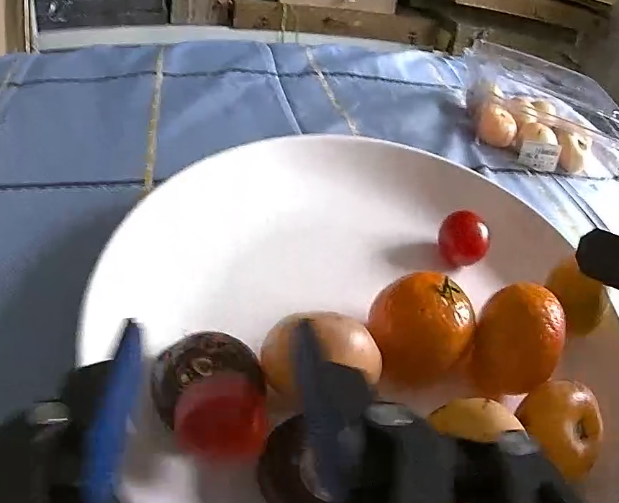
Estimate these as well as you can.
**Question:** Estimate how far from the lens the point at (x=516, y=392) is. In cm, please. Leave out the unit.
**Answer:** 16.5

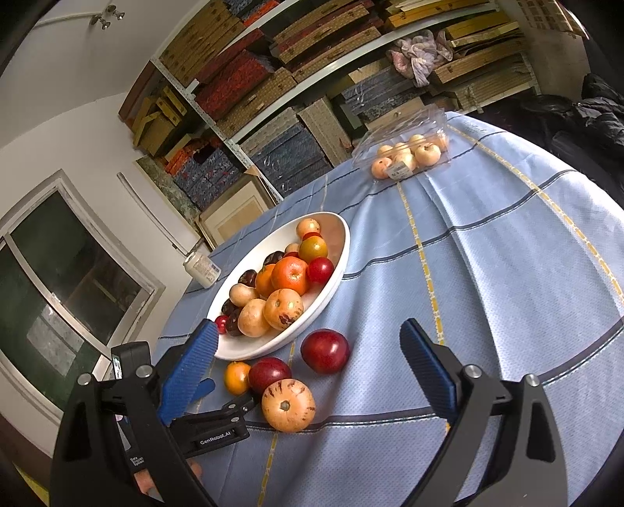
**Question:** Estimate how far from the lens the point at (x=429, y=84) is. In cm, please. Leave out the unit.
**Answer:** 85.4

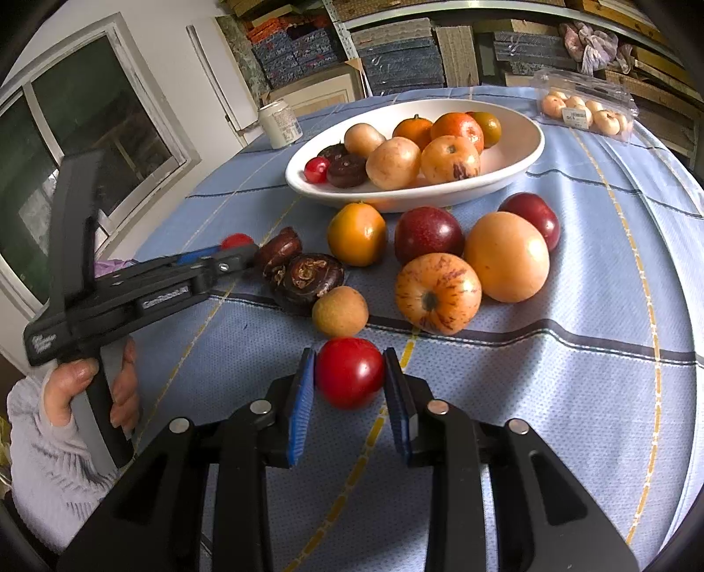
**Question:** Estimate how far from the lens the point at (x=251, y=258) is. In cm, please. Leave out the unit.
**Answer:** 19.0

